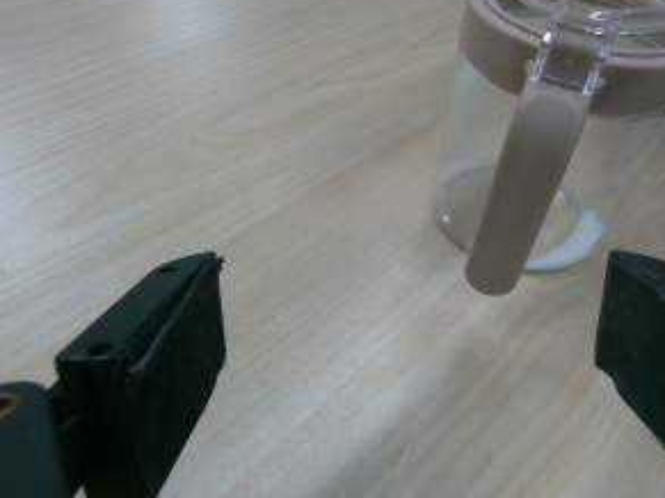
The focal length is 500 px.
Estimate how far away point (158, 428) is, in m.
0.069
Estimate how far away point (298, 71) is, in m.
0.307
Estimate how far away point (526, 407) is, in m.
0.163
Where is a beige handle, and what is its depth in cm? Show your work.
Pixel: (551, 108)
Opposite edges: (495, 179), (551, 199)
Size in the image = √((551 − 495)² + (199 − 179)²) = 59 px
Real size ≈ 1.6 cm
Depth = focal length × real size ÷ size in the image = 500 × 1.6 ÷ 59 = 13.6 cm
